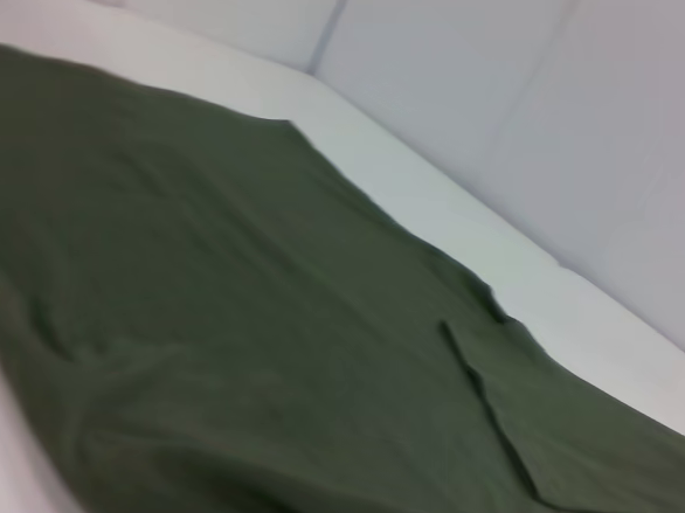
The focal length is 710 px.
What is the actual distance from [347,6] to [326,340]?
0.92m

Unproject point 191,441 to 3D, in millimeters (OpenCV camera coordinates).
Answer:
(-65, 79, 304)

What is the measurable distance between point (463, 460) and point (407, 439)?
37mm

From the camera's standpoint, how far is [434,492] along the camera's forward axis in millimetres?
361

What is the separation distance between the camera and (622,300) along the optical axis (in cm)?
92.5

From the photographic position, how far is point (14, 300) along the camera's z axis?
0.33m

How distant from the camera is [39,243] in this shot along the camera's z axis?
0.38 meters

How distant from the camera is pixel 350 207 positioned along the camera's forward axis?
71.2 cm

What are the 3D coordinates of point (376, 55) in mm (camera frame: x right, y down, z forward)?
(57, -334, 1196)

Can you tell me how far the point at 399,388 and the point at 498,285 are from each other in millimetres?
330

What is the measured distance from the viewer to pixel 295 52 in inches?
47.99

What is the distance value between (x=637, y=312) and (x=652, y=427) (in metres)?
0.35

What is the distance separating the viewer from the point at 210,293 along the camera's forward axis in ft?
1.39

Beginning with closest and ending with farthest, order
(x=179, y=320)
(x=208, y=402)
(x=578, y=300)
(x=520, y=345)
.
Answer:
(x=208, y=402) < (x=179, y=320) < (x=520, y=345) < (x=578, y=300)

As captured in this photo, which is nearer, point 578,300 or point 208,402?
point 208,402

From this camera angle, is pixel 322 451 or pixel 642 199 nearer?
pixel 322 451

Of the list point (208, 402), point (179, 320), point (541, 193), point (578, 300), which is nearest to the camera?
point (208, 402)

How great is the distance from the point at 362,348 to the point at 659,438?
0.887 feet

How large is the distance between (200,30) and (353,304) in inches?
28.02

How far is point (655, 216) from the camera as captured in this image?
0.90 m

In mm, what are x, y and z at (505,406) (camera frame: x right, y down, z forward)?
(110, 101, 483)

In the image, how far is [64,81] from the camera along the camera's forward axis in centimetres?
61.3

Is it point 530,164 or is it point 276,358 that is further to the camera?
point 530,164
